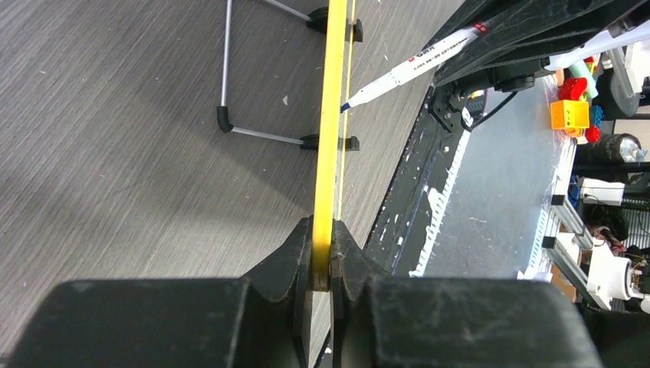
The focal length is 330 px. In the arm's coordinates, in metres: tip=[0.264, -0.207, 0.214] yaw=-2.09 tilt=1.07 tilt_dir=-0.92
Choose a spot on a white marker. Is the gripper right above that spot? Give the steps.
White marker: pixel (434, 55)
Spot straight below the gripper: (199, 216)
Error right in the picture ≈ 0.060 m
Error up in the picture ≈ 0.088 m
Picture right, in the arm's axes = (cos(yaw), sin(yaw)) = (cos(-2.09), sin(-2.09)) = (-0.496, -0.868)
Picture up, in the arm's axes = (-sin(yaw), cos(yaw)) = (0.868, -0.496)
Move = error right × picture right + error up × picture up = 0.060 × (-0.496, -0.868) + 0.088 × (0.868, -0.496) = (0.047, -0.096) m
Goal = tip + move = (0.264, -0.207) + (0.047, -0.096) = (0.311, -0.303) m
Distance to move = √(0.047² + (-0.096)²) = 0.107 m
Lined up (within 0.02 m)? 0.107 ≥ 0.02, so no
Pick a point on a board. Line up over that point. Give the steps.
Board: pixel (337, 67)
Spot straight below the gripper: (199, 216)
Error right in the picture ≈ -0.017 m, ignoring height (the point only appears right of the landing spot because of the viewpoint)
Error up in the picture ≈ 0.056 m
Picture right, in the arm's axes = (cos(yaw), sin(yaw)) = (cos(-2.09), sin(-2.09)) = (-0.496, -0.868)
Picture up, in the arm's axes = (-sin(yaw), cos(yaw)) = (0.868, -0.496)
Move = error right × picture right + error up × picture up = -0.017 × (-0.496, -0.868) + 0.056 × (0.868, -0.496) = (0.057, -0.013) m
Goal = tip + move = (0.264, -0.207) + (0.057, -0.013) = (0.321, -0.220) m
Distance to move = √(0.057² + (-0.013)²) = 0.058 m
Already lined up (within 0.02 m)? 0.058 ≥ 0.02, so no
